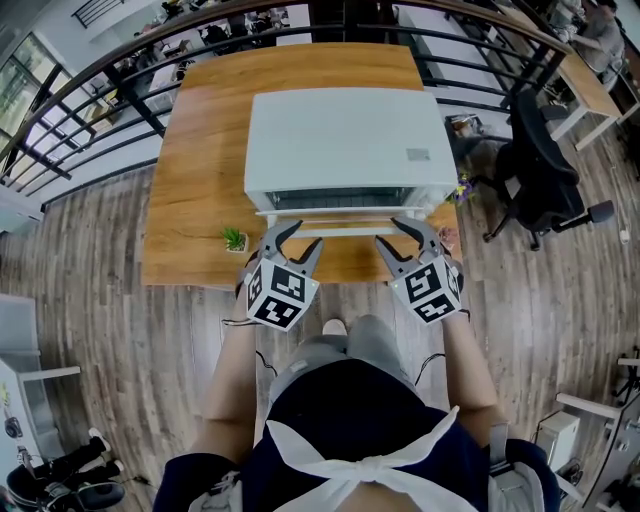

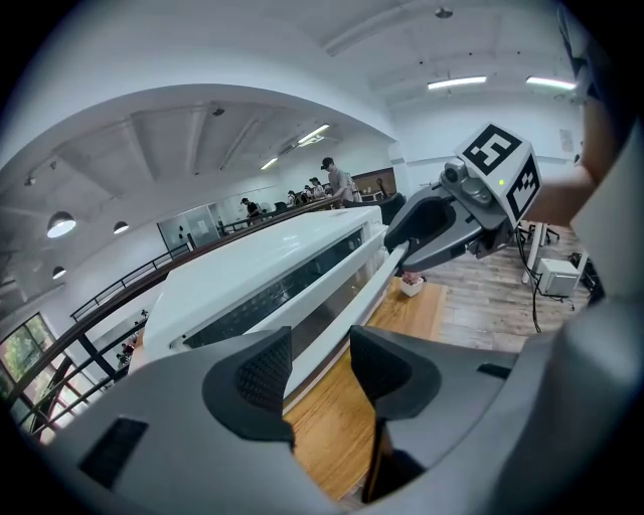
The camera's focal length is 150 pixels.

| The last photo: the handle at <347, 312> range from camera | 0.114 meters |
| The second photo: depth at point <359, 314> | 0.111 meters |
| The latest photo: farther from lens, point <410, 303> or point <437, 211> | Point <410, 303> |
